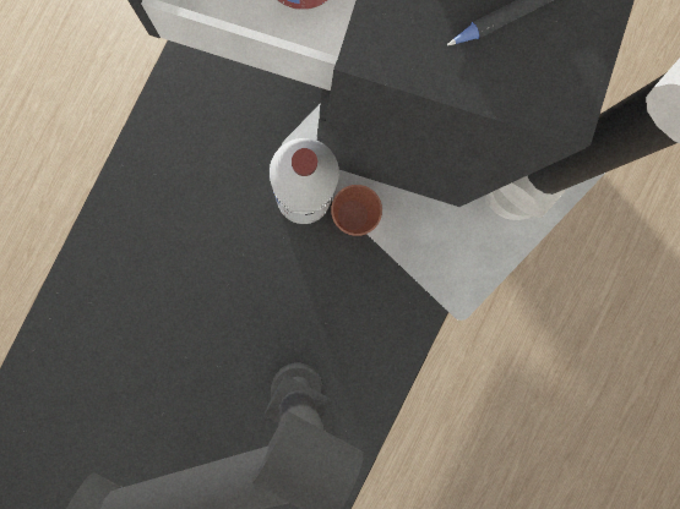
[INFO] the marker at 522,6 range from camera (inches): 23
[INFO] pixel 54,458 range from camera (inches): 39
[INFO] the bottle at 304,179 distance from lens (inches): 30
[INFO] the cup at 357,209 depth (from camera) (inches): 41
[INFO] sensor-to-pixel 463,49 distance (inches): 23
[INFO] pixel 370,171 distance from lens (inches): 39
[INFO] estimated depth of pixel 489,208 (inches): 42
